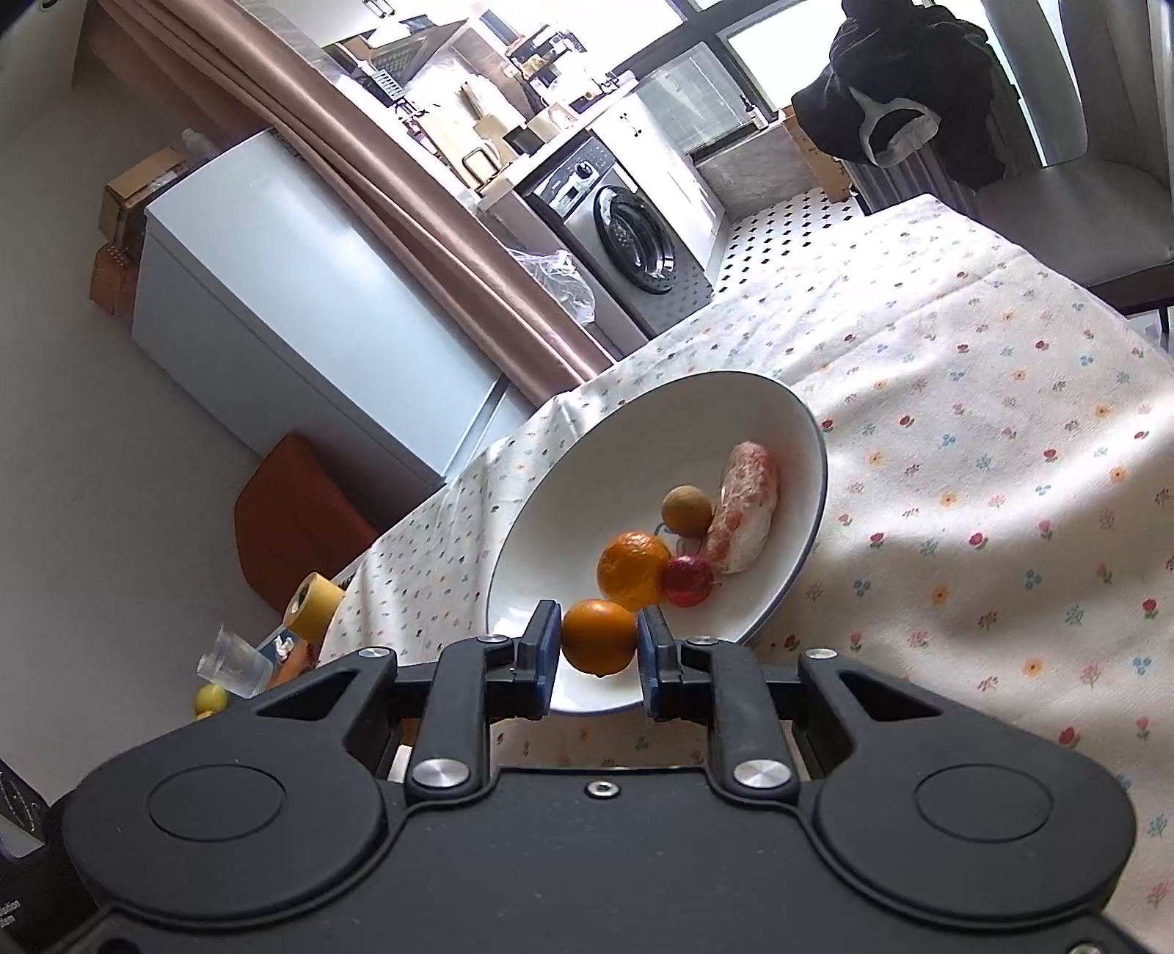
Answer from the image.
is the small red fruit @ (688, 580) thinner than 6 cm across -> Yep.
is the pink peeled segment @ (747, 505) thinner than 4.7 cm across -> Yep.
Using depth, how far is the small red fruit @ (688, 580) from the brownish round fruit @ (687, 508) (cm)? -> 4.3
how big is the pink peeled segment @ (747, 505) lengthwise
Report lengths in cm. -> 6.6
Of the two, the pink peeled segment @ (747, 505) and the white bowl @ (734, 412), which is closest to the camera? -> pink peeled segment
